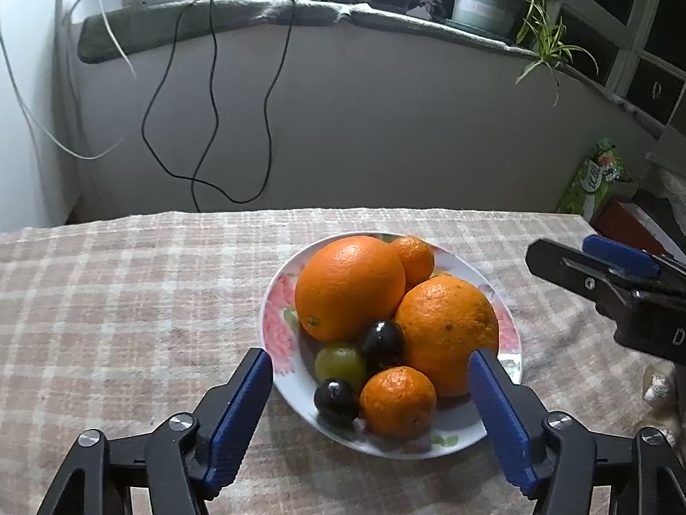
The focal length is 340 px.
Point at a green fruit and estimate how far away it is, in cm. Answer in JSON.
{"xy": [341, 361], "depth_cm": 18.3}
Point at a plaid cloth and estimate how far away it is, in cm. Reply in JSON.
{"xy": [105, 326], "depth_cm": 19.6}
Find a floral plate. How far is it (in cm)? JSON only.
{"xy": [459, 427], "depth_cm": 18.0}
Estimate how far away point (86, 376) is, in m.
0.165
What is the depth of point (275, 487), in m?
0.157
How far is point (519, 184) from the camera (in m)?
0.797
